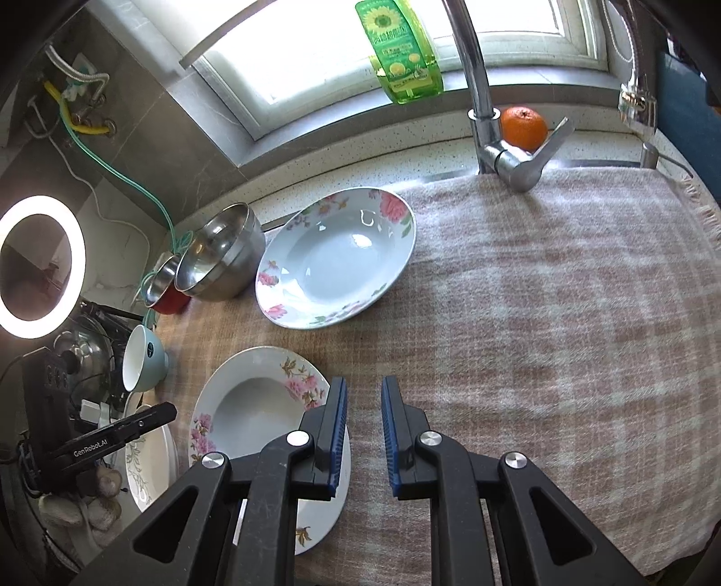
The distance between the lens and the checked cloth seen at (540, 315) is 19 cm.
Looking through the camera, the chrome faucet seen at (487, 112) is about 21 cm away.
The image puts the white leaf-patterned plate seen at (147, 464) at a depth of 30 cm.
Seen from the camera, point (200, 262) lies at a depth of 35 cm.
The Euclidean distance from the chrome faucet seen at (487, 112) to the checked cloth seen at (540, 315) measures 21 cm.
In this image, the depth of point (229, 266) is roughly 28 cm.
